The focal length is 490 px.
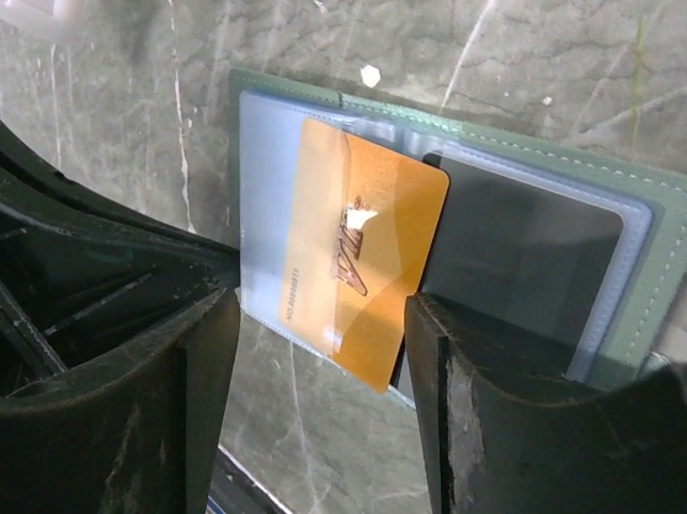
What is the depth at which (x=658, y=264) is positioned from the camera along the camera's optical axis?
10.9 centimetres

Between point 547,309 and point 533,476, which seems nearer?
point 533,476

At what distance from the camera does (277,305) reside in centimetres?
19.7

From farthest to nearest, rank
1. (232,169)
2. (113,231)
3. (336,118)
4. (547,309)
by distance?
(232,169)
(113,231)
(336,118)
(547,309)

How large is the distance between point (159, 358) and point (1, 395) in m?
0.114

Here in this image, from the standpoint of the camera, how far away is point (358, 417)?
0.200 m

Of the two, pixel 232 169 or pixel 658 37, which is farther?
pixel 232 169

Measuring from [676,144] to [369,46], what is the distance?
8.6 centimetres

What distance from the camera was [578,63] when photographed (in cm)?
10.8

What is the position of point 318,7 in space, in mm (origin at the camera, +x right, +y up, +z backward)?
(-8, 81, -154)

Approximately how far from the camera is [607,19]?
0.333 ft

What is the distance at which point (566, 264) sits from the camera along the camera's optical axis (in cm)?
11.8

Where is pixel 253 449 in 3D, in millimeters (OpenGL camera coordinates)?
(-51, -108, -275)

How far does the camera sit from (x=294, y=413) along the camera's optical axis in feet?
0.766

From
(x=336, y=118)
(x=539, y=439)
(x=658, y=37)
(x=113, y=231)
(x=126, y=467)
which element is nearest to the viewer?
(x=539, y=439)

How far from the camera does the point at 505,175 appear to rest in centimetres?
12.5

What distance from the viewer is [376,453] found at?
199 millimetres

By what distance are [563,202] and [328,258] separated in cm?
8.0

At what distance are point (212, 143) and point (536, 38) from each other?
5.85 inches

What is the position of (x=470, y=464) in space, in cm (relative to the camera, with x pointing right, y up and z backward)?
(2.0, -3.3, -7.8)

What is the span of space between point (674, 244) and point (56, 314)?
0.196 meters

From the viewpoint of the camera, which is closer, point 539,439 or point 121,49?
point 539,439

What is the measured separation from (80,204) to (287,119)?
0.284 feet
